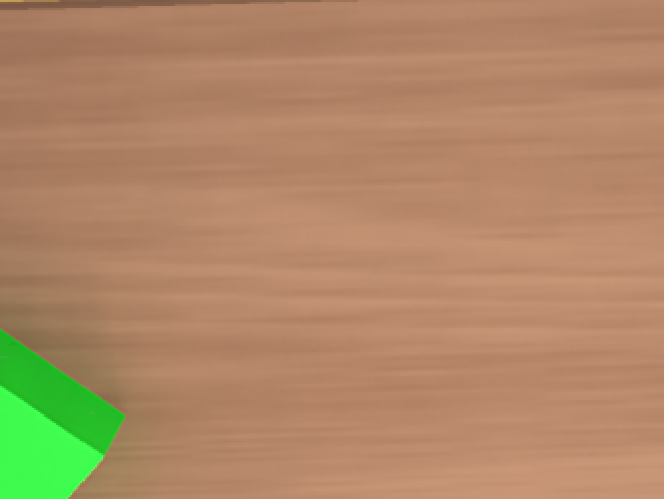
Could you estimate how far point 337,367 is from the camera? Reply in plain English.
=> From the viewpoint of this photo, point 337,367 is 24 centimeters away.
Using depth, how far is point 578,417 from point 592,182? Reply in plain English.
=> Measured point to point, point 578,417 and point 592,182 are 8 centimeters apart.
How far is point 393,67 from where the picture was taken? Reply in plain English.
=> From the viewpoint of this photo, point 393,67 is 22 centimeters away.
